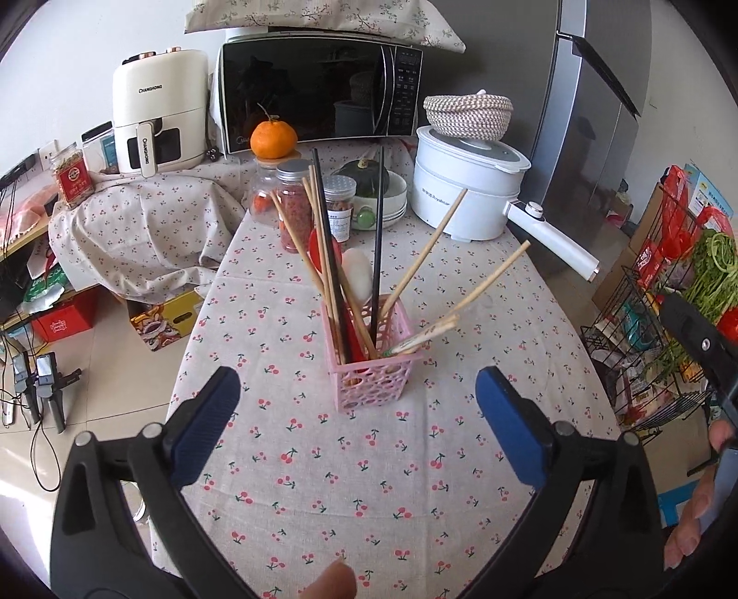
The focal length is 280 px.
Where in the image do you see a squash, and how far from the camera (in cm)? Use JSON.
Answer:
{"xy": [369, 184], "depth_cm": 47.9}

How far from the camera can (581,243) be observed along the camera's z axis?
2.986ft

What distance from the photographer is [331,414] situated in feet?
0.92

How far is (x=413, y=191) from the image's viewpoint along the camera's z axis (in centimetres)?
54.3

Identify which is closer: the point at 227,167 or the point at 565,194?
the point at 227,167

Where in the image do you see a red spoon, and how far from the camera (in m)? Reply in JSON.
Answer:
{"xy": [314, 249], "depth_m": 0.237}

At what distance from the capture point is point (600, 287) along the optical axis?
861mm

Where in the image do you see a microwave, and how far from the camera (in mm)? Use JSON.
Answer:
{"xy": [318, 92], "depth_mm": 484}

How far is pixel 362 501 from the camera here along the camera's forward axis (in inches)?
8.40

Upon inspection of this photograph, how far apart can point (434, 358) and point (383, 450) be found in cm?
13.6

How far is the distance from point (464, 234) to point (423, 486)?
43.9 cm

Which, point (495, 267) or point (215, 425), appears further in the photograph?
point (495, 267)

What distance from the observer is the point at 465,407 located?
291mm

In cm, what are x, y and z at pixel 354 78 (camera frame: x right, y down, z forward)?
(-0.4, -45.2, 48.4)

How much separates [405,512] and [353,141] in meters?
0.73

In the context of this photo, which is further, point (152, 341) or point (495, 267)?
point (152, 341)

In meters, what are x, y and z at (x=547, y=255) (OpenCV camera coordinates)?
(0.622, -0.113, 0.768)

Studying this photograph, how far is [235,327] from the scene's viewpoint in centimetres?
35.0

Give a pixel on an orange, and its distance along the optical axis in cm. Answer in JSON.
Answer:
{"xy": [272, 138], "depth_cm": 41.5}

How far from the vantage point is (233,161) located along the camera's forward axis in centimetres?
54.0

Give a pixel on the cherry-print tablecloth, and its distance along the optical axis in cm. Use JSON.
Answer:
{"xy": [322, 460], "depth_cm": 24.2}

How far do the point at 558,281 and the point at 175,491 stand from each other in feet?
4.17

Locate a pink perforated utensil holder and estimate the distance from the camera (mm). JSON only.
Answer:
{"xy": [372, 363], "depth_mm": 217}
